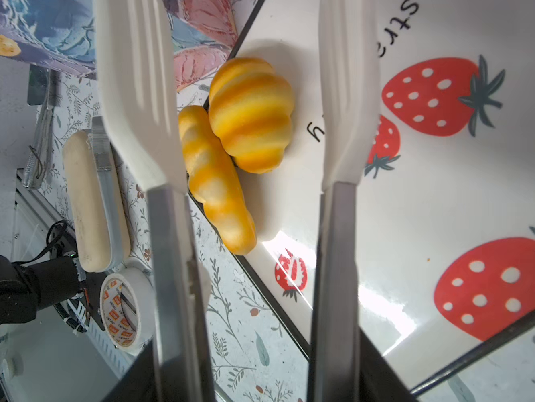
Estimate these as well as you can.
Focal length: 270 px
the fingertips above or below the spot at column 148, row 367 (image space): above
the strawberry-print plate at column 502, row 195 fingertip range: 16 centimeters
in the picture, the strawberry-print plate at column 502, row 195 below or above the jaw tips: above
